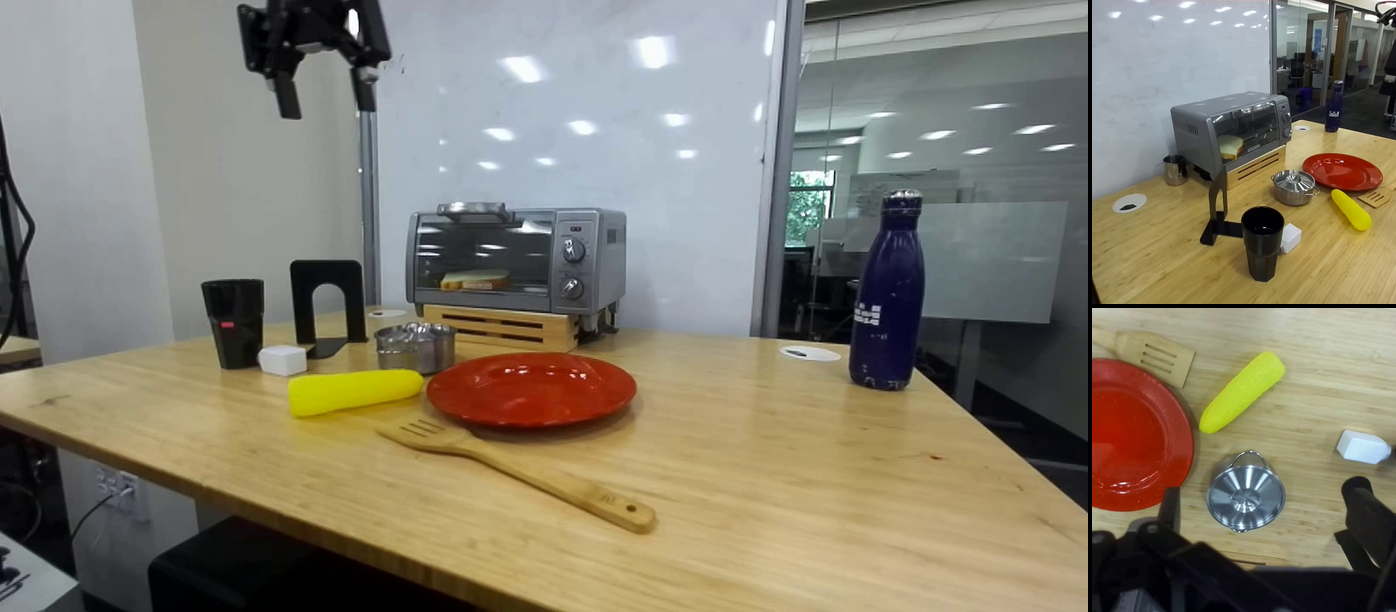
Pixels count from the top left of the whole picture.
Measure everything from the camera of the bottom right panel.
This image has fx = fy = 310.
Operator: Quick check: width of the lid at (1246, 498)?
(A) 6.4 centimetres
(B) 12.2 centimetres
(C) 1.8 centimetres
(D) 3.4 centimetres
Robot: B
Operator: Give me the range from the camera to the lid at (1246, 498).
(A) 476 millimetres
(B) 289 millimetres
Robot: A
